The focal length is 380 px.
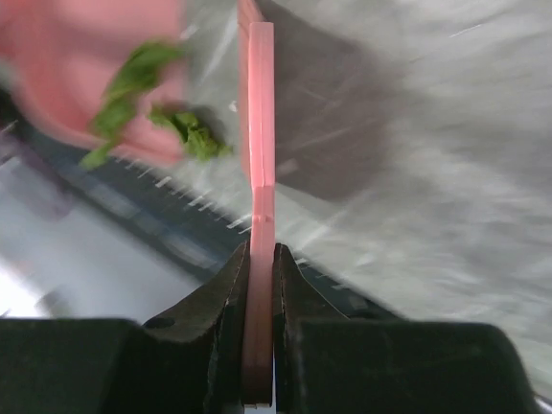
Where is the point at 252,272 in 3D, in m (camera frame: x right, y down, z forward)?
(-0.007, 0.019, 0.110)

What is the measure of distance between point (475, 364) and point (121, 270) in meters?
0.51

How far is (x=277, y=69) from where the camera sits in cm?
21.9

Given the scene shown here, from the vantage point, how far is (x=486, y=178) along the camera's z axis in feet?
0.62

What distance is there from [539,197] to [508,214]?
0.65 inches

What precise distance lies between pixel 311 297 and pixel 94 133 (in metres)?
0.27

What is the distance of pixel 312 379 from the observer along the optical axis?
0.03 meters

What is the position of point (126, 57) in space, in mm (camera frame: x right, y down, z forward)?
(-108, -108, 272)

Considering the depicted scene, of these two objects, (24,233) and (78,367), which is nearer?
(78,367)

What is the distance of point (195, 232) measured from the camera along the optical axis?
34.9 cm

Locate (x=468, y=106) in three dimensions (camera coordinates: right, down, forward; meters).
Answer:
(0.091, -0.048, 0.177)

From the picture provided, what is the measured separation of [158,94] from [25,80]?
10.9 centimetres

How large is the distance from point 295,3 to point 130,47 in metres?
0.13

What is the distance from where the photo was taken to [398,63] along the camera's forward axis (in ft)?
0.60

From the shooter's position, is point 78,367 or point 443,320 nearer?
point 78,367

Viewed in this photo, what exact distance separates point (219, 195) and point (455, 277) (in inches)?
7.14

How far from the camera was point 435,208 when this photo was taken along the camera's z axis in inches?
8.37

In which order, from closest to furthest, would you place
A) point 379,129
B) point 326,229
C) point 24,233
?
point 379,129 → point 326,229 → point 24,233

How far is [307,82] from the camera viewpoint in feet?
0.70

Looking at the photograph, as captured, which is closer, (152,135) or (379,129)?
(379,129)

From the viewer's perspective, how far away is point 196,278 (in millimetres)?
389

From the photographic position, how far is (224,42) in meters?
0.23

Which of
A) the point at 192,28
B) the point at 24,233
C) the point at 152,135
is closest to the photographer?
the point at 192,28
